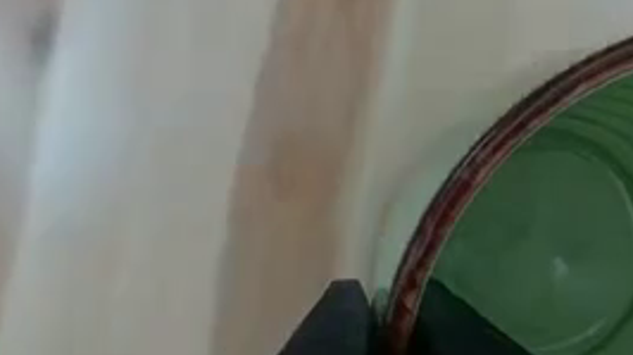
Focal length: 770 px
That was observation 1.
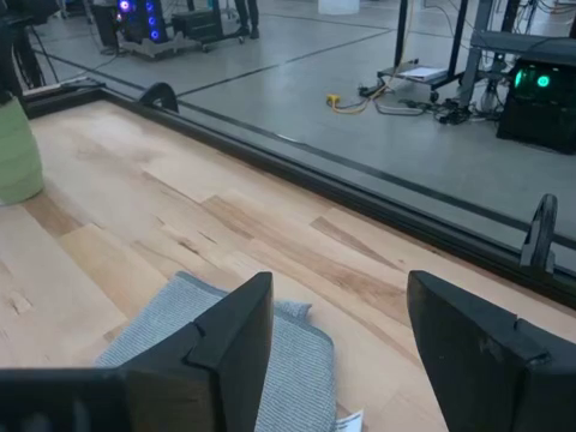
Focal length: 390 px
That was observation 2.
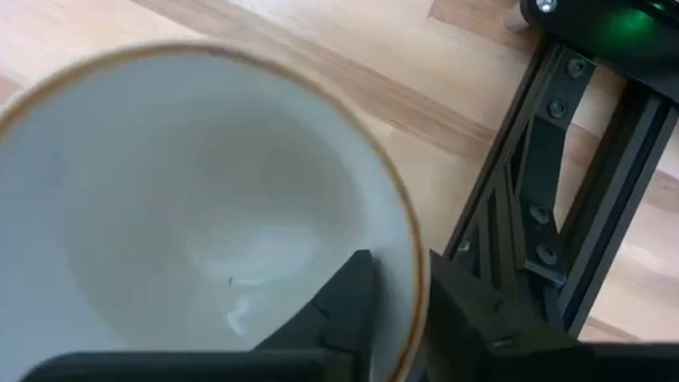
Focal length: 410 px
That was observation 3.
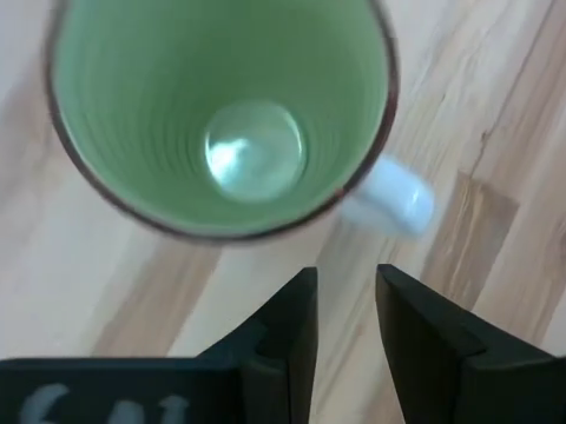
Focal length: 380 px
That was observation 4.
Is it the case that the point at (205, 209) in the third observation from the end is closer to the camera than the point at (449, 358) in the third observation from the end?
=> Nope.
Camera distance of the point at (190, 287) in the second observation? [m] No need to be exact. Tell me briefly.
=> 0.30 m or so.
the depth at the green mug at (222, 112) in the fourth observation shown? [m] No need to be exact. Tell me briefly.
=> The green mug at (222, 112) in the fourth observation shown sits about 0.18 m away.
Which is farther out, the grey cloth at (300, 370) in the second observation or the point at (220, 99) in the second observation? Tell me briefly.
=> The farther one is the point at (220, 99) in the second observation.
